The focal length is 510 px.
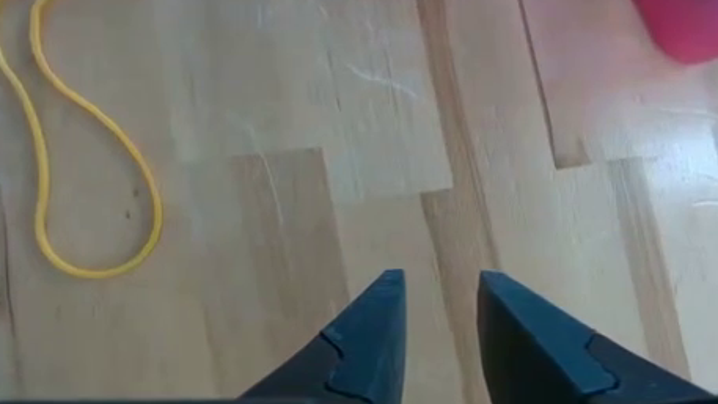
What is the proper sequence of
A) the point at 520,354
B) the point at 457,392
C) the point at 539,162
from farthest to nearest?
the point at 539,162
the point at 457,392
the point at 520,354

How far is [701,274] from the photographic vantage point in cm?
20.3

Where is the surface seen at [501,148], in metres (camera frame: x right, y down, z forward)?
(0.053, -0.020, 0.186)

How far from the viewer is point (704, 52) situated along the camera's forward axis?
0.201m

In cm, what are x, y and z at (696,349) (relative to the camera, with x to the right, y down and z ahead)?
(13.9, 6.1, 19.7)

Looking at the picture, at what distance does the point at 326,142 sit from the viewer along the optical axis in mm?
169

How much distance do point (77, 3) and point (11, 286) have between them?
0.081 metres

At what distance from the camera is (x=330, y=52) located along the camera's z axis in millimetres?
174

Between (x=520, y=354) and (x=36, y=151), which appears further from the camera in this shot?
(x=36, y=151)

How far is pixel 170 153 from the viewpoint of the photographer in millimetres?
156

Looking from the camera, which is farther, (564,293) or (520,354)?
(564,293)

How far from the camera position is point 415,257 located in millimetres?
171

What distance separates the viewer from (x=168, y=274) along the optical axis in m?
0.151

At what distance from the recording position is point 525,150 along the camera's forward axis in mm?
188

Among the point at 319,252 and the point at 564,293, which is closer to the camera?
the point at 319,252

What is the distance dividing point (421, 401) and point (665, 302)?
0.111 meters

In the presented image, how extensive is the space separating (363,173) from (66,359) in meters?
0.099

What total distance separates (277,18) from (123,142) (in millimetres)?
62

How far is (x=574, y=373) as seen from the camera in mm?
63

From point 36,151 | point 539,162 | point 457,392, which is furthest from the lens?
point 539,162

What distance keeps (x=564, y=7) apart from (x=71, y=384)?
21.4 centimetres

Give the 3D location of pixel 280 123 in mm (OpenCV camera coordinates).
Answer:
(-24, -25, 166)

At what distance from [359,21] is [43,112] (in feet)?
0.325
